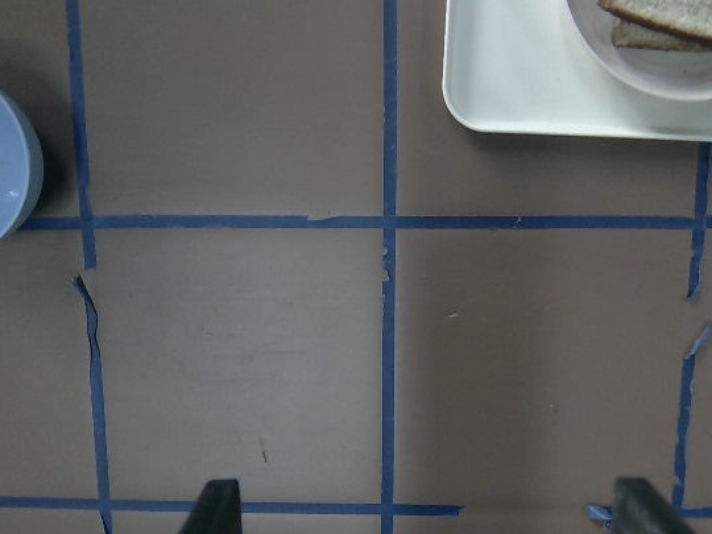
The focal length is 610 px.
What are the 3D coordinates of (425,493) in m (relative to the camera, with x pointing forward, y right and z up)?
(0.506, 0.058, -0.189)

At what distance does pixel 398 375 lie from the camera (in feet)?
1.621

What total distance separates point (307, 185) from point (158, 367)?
0.636 ft

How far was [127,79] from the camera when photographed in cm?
47.7

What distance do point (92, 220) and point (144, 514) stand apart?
25.2 cm

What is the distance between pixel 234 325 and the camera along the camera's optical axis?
49.7cm

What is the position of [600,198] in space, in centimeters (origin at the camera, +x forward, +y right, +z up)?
(46.3, 18.8, 5.3)

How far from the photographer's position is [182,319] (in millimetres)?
500

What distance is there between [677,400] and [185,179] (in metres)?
0.428

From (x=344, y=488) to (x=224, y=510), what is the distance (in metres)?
0.400

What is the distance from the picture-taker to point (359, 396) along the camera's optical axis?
499 millimetres

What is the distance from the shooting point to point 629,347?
47.5 cm

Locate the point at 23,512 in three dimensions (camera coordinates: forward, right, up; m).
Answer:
(0.531, -0.286, -0.211)

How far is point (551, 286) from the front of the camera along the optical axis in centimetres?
47.4

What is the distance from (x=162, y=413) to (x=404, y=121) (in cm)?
30.8

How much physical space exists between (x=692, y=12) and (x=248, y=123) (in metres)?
0.330

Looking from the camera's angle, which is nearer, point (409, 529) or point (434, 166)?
point (434, 166)

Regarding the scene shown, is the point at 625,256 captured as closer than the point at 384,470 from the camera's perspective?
Yes

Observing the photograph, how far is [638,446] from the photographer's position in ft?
1.597

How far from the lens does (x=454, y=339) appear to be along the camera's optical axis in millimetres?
487
